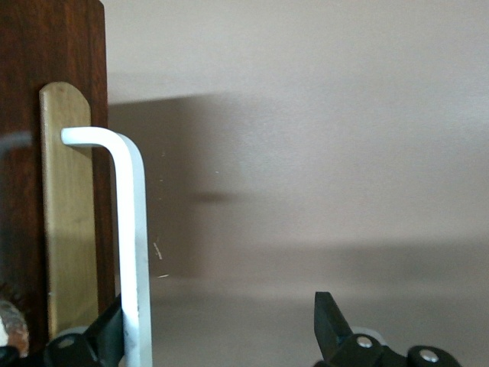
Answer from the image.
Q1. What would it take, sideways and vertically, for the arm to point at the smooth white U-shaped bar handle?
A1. Left: 4.0 cm, then up: 7.8 cm

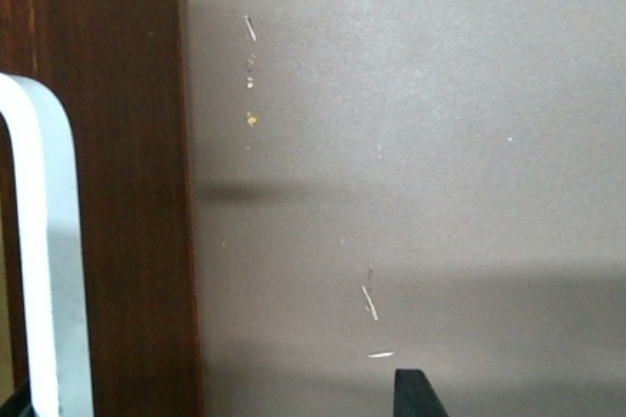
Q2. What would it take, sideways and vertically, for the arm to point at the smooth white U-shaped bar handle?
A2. Left: 4.1 cm, then up: 7.8 cm

